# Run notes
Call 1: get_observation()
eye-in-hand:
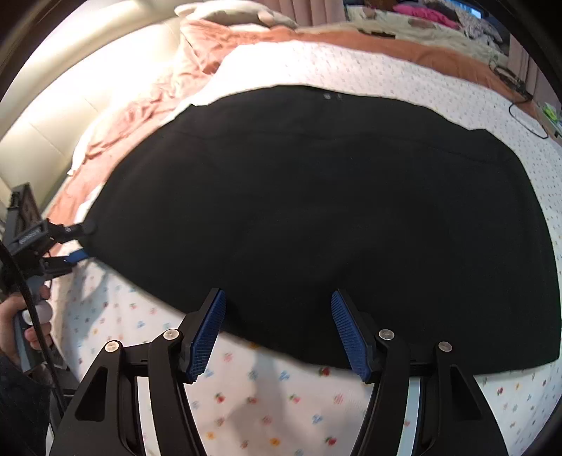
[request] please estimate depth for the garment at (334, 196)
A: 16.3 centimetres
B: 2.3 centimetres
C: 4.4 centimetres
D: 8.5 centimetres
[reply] A
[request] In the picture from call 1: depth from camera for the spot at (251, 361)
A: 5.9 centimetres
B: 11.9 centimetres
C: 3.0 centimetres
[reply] B
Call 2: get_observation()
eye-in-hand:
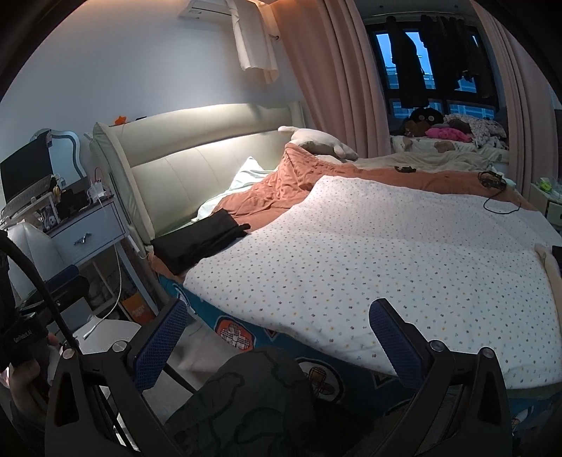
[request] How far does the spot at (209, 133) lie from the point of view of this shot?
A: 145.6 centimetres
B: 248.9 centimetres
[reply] A
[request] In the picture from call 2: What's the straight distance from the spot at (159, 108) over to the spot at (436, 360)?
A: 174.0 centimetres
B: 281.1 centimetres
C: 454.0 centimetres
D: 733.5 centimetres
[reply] A
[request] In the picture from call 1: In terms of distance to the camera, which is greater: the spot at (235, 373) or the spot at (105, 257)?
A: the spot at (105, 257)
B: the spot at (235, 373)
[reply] A
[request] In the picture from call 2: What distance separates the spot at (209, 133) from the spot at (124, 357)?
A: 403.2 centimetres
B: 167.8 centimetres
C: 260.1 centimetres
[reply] B
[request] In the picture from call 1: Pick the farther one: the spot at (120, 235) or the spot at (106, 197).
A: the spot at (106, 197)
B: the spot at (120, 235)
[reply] A
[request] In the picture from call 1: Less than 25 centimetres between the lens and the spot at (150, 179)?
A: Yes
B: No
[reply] A
